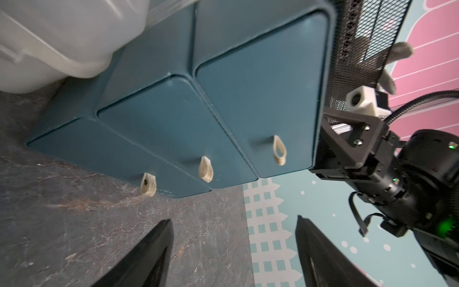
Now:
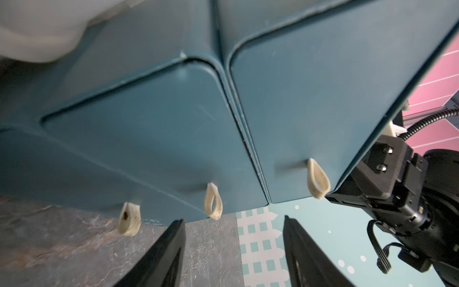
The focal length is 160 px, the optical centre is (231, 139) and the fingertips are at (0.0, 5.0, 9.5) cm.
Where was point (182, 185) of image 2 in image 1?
[183, 158]
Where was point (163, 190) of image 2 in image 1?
[170, 162]
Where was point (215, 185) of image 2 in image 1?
[207, 158]
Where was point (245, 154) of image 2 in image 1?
[222, 132]
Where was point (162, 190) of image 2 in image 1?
[170, 162]
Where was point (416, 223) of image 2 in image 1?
[391, 193]
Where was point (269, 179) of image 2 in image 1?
[249, 154]
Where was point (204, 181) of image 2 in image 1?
[199, 155]
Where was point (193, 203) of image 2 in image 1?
[193, 174]
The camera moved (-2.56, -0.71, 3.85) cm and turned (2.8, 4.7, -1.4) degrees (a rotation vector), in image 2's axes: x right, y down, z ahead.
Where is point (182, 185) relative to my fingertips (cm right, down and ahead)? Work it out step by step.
Same point in image 1: (183, 158)
Lens distortion: small, but non-square pixels can throw off triangulation
Depth: about 12.1 cm
Right of the camera: about -3.7 cm
Down from the camera: about 3.3 cm
From the fingertips = (right, down, depth) - fingertips = (-3.7, 3.3, 12.1) - (0.0, 5.0, 9.5) = (-3.7, -1.7, 2.6) cm
Between the fingers? no
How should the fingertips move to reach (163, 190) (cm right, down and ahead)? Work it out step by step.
Same point in image 1: (170, 162)
Lens distortion: small, but non-square pixels can throw off triangulation
Depth: about 12.2 cm
Right of the camera: about -5.2 cm
Down from the camera: about 3.6 cm
From the fingertips = (right, down, depth) - fingertips = (-5.2, 3.6, 12.2) - (0.0, 5.0, 9.5) = (-5.2, -1.4, 2.7) cm
Between the fingers? no
